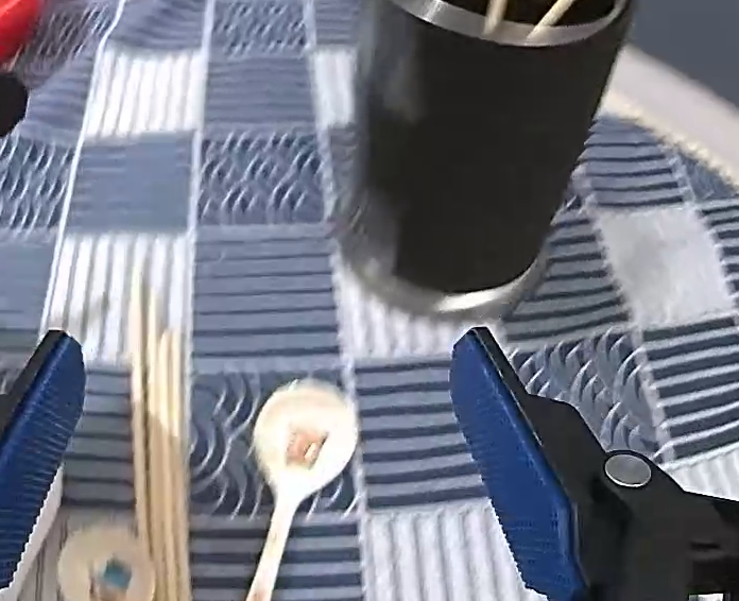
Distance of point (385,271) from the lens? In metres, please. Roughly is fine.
0.31 metres
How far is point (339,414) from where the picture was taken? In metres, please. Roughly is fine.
0.29 metres
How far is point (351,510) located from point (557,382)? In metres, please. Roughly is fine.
0.11 metres
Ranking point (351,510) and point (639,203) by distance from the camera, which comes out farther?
point (639,203)
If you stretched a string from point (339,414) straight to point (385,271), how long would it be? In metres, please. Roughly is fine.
0.07 metres
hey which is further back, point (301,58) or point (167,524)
point (301,58)
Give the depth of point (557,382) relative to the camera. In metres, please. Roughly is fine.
0.30 metres
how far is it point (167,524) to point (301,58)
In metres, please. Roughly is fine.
0.30 metres
